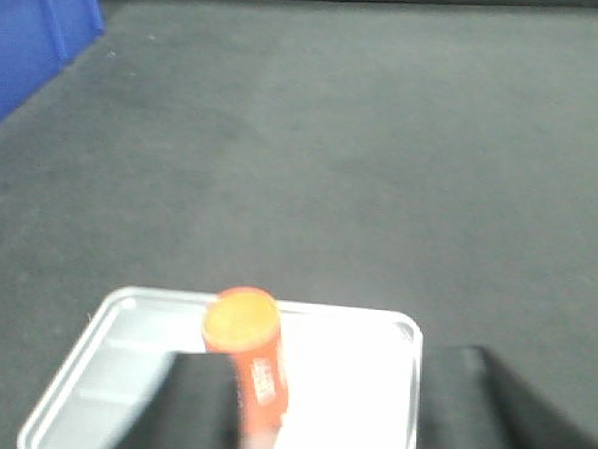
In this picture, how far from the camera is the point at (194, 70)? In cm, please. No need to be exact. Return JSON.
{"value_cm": 79}

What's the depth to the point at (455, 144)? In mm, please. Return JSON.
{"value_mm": 621}

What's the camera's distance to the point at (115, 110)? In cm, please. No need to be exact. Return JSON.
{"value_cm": 71}

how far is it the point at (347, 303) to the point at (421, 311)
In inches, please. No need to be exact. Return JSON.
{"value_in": 2}

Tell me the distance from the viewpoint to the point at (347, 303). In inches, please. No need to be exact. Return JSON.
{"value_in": 18}

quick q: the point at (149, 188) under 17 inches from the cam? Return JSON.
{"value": false}

